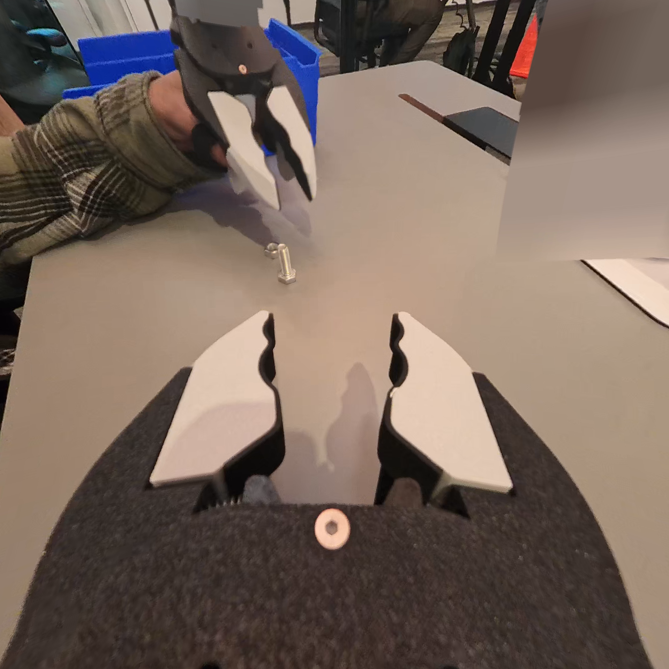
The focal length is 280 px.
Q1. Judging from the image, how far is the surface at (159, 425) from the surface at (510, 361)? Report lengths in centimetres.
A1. About 24 cm.

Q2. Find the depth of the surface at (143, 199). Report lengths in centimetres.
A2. The surface at (143, 199) sits about 31 cm away.

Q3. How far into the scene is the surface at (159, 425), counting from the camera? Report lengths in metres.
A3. It's about 0.07 m away.

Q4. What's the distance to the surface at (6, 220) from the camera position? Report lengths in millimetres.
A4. I'd estimate 280 mm.

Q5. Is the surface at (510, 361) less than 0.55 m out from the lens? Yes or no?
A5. Yes

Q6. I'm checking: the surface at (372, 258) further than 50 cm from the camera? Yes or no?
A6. No

